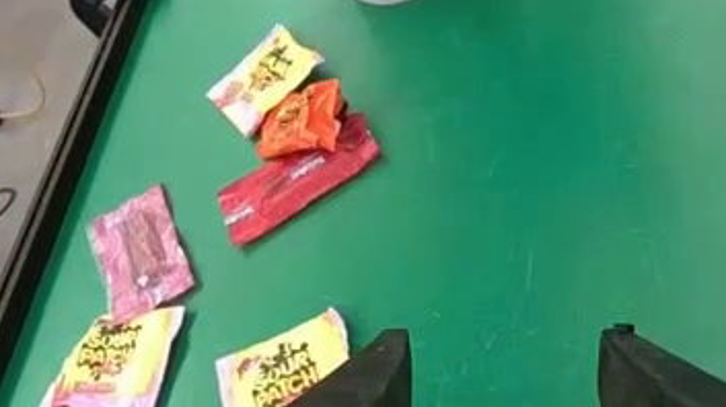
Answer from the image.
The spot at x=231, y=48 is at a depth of 55 cm.
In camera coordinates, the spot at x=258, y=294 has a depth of 41 cm.
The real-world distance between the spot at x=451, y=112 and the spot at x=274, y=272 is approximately 15 cm.
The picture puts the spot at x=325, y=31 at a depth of 51 cm.
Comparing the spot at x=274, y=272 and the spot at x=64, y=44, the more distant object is the spot at x=64, y=44.
